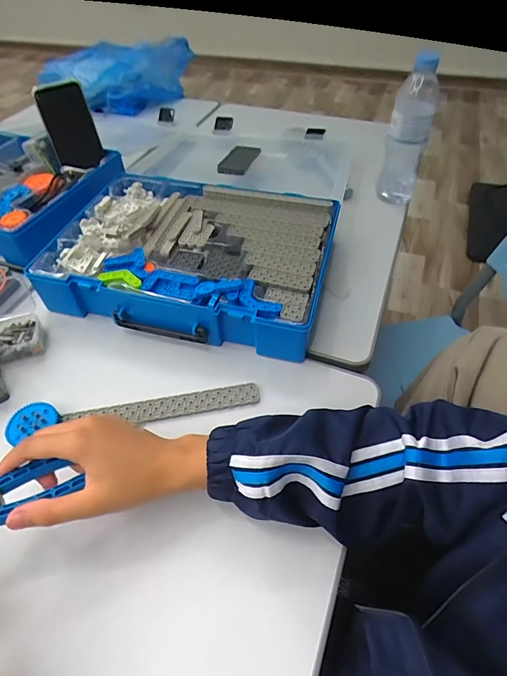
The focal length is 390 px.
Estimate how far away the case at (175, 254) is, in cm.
55.5
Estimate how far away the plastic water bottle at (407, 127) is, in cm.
61.6
